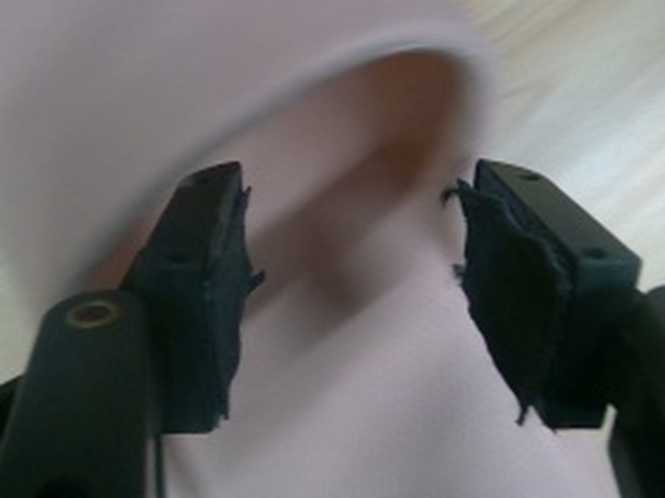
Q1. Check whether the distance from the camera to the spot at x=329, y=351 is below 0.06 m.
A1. no

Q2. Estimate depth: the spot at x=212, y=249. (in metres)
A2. 0.081 m

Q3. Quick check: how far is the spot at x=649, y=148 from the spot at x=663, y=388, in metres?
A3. 0.116 m

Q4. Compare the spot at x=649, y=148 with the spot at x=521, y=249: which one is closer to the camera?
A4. the spot at x=521, y=249

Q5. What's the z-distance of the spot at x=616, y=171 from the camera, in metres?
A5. 0.163 m

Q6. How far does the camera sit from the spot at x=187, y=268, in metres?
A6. 0.076 m

